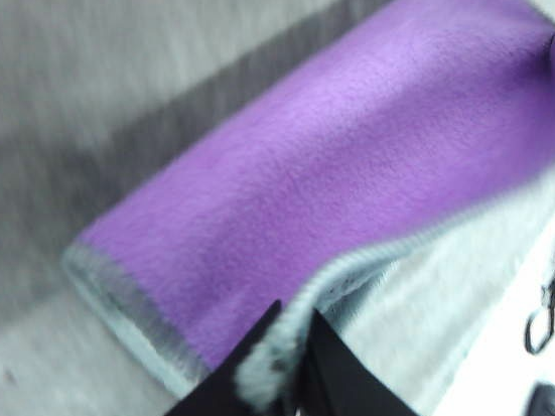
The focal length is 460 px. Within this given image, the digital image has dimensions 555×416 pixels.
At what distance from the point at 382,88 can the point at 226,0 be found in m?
0.068

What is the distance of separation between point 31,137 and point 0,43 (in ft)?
0.076

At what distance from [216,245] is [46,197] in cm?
4.7

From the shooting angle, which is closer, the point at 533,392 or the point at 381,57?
the point at 381,57

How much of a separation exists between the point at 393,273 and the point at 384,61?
0.398 ft

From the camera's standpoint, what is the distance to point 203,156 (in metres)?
0.147

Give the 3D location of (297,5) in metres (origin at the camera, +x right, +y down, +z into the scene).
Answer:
(0.008, -0.077, 0.174)

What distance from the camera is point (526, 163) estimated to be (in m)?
0.205

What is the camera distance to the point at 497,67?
0.206 m

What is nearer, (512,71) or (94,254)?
(94,254)

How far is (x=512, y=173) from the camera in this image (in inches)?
7.94

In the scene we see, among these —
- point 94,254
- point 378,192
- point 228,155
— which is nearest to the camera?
point 94,254

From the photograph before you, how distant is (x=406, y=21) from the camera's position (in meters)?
0.193

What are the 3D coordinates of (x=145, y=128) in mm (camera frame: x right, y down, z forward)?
(-40, -24, 140)

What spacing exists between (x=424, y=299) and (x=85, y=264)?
0.221 metres

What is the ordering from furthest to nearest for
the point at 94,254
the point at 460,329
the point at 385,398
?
1. the point at 460,329
2. the point at 94,254
3. the point at 385,398

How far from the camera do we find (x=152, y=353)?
14.4cm

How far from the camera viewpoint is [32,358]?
130 millimetres

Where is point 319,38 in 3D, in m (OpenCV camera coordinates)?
(0.017, -0.068, 0.184)

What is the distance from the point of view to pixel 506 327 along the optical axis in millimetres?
407

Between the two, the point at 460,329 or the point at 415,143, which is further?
the point at 460,329

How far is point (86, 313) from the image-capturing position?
13.8cm

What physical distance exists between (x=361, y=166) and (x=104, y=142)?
8.9 centimetres
